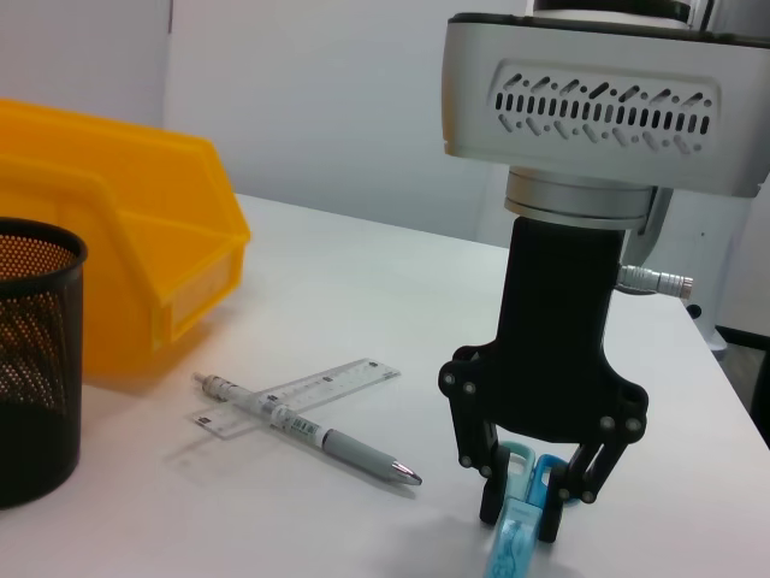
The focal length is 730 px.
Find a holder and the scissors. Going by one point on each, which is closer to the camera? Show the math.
Holder: pixel (36, 361), depth: about 30.0 cm
Scissors: pixel (515, 542), depth: about 33.2 cm
Compare the depths: 30.0 < 33.2
Closer: holder
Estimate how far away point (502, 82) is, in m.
0.225
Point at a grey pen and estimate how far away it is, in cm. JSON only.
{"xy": [307, 429], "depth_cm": 38.9}
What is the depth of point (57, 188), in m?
0.376
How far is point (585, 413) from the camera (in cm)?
28.6
